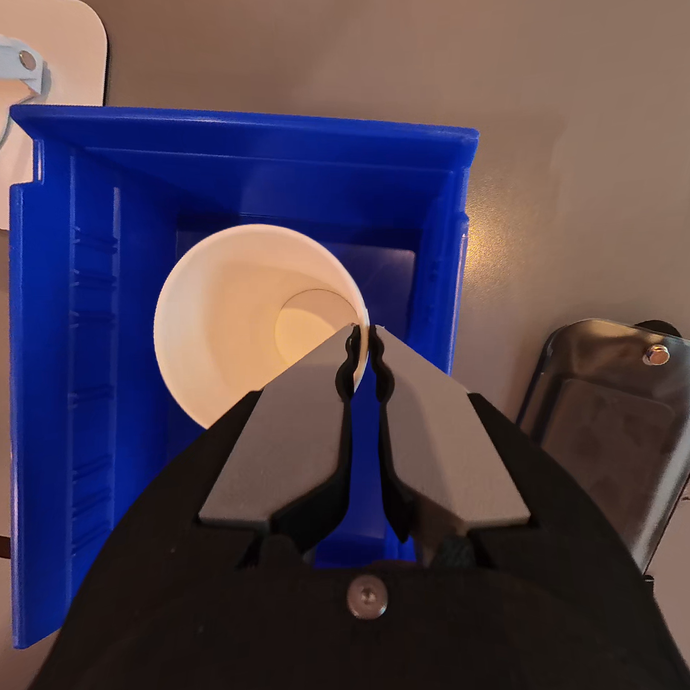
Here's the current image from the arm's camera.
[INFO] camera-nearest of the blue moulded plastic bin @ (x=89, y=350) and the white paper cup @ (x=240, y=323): The white paper cup
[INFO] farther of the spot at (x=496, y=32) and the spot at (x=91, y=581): The spot at (x=496, y=32)
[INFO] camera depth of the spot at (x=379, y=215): 9.0 inches
